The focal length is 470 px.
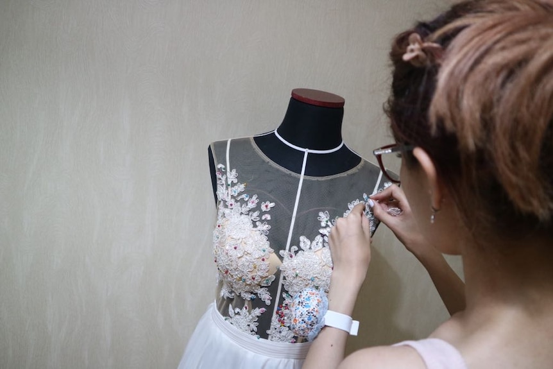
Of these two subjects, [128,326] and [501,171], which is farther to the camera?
[128,326]

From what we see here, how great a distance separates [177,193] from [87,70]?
1.70ft

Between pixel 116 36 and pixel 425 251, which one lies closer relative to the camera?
pixel 425 251

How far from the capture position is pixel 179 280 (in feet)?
5.95

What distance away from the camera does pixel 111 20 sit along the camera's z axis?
1570 mm

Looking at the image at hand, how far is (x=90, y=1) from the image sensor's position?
5.09 feet

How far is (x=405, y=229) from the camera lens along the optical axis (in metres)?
1.04

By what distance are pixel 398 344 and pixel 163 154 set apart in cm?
124

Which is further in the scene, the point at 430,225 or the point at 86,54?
the point at 86,54

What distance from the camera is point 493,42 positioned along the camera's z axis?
0.53 meters

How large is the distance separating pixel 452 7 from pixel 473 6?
5cm

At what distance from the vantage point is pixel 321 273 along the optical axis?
1098mm

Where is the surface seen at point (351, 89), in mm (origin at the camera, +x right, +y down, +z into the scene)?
(271, -345, 1721)

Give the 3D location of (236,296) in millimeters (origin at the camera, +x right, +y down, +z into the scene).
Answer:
(-99, 277, 1168)

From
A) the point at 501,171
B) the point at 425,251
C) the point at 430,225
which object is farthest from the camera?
the point at 425,251

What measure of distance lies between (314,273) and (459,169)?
0.57 metres

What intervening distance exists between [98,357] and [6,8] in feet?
4.21

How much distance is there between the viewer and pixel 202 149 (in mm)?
1715

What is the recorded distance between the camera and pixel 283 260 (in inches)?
44.0

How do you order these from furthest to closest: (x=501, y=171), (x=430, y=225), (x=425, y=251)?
(x=425, y=251)
(x=430, y=225)
(x=501, y=171)

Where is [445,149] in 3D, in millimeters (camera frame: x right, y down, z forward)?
(209, -44, 585)

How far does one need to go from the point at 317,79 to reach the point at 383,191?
0.73 metres

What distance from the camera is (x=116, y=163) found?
169 centimetres
